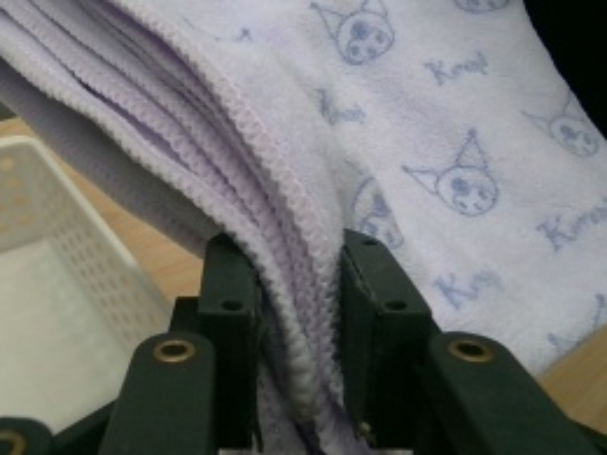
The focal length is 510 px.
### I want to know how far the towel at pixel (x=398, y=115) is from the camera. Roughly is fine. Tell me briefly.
Roughly 16 cm.

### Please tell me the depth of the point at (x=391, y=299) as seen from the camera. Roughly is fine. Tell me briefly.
8 cm or so.

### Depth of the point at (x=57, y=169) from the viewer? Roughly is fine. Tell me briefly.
29 cm or so.

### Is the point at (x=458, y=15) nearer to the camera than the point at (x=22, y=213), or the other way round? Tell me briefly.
the point at (x=458, y=15)

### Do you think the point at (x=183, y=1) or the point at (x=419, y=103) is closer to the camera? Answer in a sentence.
It's the point at (x=183, y=1).

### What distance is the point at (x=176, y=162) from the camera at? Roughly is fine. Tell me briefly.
10 cm from the camera.

